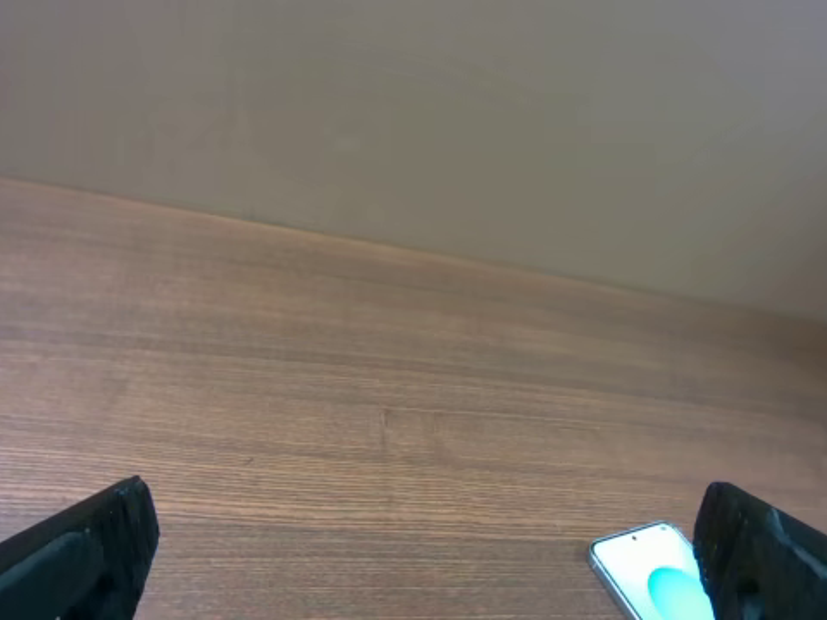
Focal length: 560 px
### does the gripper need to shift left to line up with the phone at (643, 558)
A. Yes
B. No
B. No

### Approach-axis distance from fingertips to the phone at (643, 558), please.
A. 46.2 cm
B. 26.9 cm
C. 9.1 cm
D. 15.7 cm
D. 15.7 cm

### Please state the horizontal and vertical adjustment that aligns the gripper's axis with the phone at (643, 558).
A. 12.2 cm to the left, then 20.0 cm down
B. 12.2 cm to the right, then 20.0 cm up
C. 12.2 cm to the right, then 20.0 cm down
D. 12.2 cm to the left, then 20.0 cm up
C. 12.2 cm to the right, then 20.0 cm down

